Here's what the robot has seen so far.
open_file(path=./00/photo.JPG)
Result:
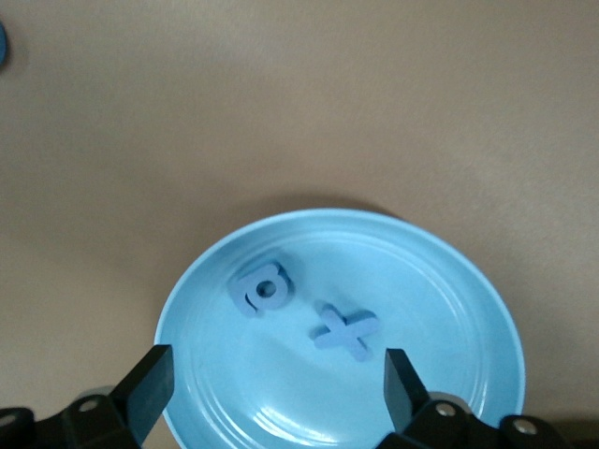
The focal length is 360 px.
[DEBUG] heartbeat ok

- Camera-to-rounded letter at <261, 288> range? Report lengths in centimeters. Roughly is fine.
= 21
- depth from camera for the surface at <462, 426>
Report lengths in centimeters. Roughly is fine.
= 10
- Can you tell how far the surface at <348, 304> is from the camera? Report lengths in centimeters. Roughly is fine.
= 20
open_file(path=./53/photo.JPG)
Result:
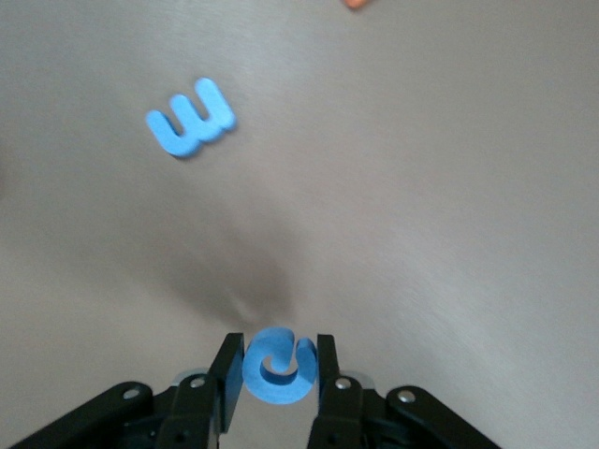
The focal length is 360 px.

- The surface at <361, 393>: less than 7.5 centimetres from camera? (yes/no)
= No
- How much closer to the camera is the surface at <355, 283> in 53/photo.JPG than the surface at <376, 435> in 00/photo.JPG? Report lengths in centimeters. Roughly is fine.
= 3
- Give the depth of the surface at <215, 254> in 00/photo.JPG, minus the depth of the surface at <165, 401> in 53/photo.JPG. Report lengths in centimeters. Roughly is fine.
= 7
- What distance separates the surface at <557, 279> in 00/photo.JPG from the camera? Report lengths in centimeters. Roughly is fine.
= 19
